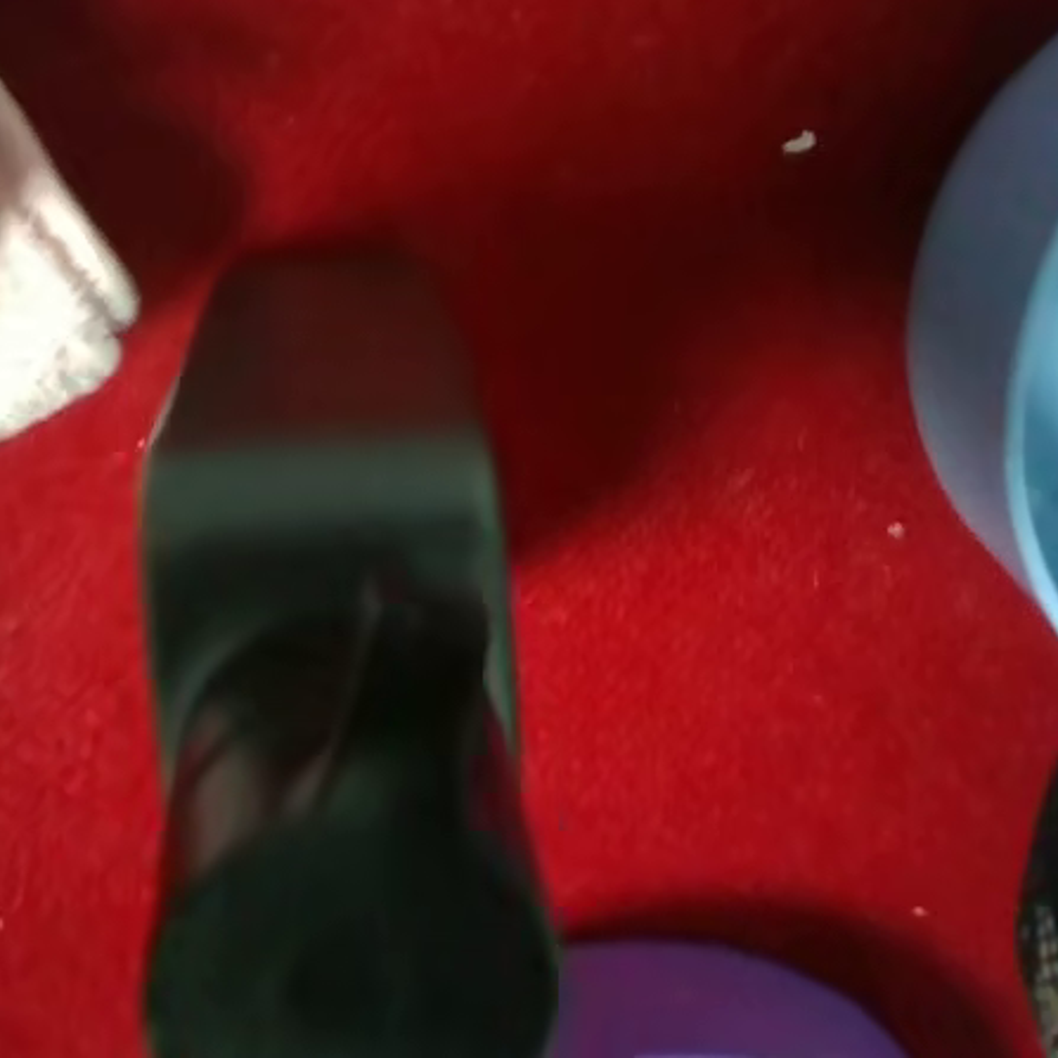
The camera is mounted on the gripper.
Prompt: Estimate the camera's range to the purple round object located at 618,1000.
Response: 0.254 m

